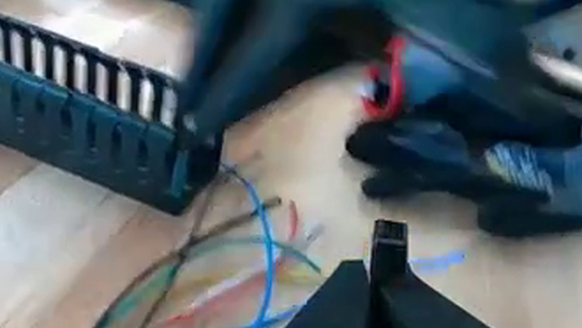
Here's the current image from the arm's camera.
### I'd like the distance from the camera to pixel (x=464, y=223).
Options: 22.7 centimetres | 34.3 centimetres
34.3 centimetres

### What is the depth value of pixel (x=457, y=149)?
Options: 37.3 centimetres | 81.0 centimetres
37.3 centimetres

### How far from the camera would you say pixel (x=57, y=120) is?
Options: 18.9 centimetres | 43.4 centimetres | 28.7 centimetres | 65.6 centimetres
28.7 centimetres

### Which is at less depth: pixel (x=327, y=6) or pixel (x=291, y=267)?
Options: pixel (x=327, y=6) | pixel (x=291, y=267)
pixel (x=327, y=6)

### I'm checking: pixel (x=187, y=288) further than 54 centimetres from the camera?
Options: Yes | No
No

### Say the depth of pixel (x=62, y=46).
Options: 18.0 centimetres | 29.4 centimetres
29.4 centimetres

